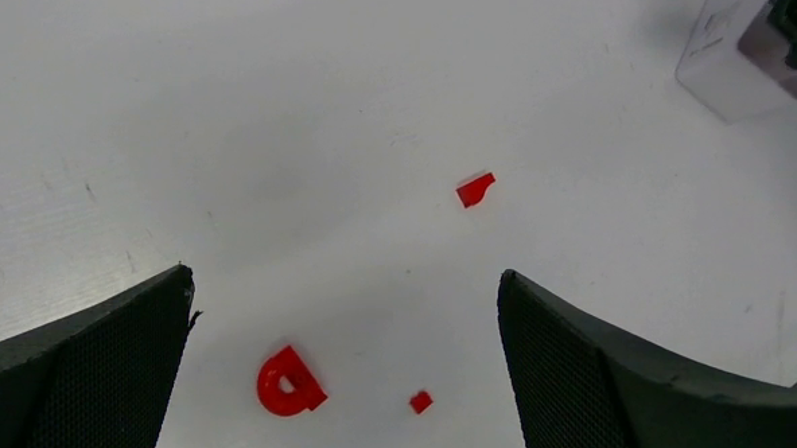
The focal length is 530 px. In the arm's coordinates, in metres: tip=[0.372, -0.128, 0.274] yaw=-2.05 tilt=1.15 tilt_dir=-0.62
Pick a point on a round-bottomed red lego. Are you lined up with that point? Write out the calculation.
Round-bottomed red lego: pixel (287, 366)
Going straight down, the gripper lands at: (253, 319)
Gap right in the picture ≈ 0.026 m
Gap up in the picture ≈ -0.034 m
Picture right, in the arm's axes = (cos(yaw), sin(yaw)) = (cos(-2.05), sin(-2.05)) = (-0.461, -0.887)
Picture up, in the arm's axes = (-sin(yaw), cos(yaw)) = (0.887, -0.461)
Move = gap right × picture right + gap up × picture up = 0.026 × (-0.461, -0.887) + (-0.034) × (0.887, -0.461) = (-0.042, -0.007) m
Target = tip + move = (0.372, -0.128) + (-0.042, -0.007) = (0.330, -0.135) m
Distance to move = √((-0.042)² + (-0.007)²) = 0.043 m
Lined up (within 0.02 m)? 0.043 ≥ 0.02, so no
